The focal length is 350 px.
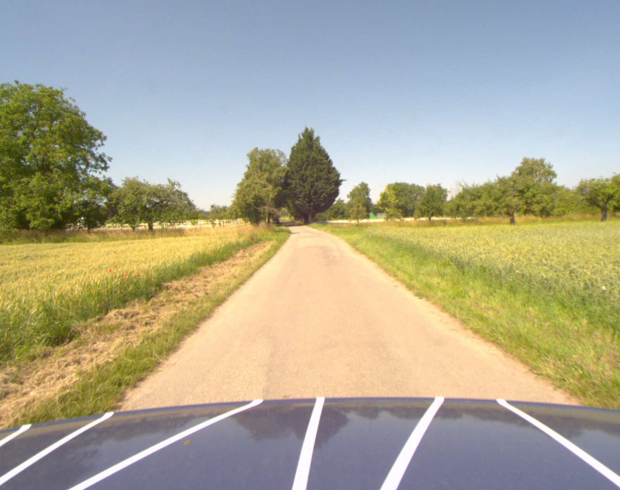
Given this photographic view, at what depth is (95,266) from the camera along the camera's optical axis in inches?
424

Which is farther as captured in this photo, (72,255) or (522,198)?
(522,198)

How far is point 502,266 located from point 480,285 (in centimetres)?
58

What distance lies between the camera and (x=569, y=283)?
20.0 feet

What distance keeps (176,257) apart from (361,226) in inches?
1352

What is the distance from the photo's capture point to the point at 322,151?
66180 mm

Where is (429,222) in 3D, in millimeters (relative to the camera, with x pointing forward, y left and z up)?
(44226, -15217, 2879)

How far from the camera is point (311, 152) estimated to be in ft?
212

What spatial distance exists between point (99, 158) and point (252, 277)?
118 ft

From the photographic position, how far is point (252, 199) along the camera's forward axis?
110 ft

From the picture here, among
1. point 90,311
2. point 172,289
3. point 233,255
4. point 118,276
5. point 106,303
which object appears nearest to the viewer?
point 90,311

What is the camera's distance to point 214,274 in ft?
35.2

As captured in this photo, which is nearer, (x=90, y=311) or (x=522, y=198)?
(x=90, y=311)

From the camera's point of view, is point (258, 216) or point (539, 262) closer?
point (539, 262)

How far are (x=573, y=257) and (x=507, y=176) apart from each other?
30585 millimetres

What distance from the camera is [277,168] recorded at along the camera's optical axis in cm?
6178

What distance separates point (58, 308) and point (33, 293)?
1897mm

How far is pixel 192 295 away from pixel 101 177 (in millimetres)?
31010

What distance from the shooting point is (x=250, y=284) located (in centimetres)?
941

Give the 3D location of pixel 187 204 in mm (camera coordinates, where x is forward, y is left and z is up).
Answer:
(36059, 12454, 4204)

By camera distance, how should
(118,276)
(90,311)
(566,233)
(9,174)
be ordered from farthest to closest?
(9,174) → (566,233) → (118,276) → (90,311)

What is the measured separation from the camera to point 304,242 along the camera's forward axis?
75.7 ft

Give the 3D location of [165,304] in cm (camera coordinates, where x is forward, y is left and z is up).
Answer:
(675, 269, -110)
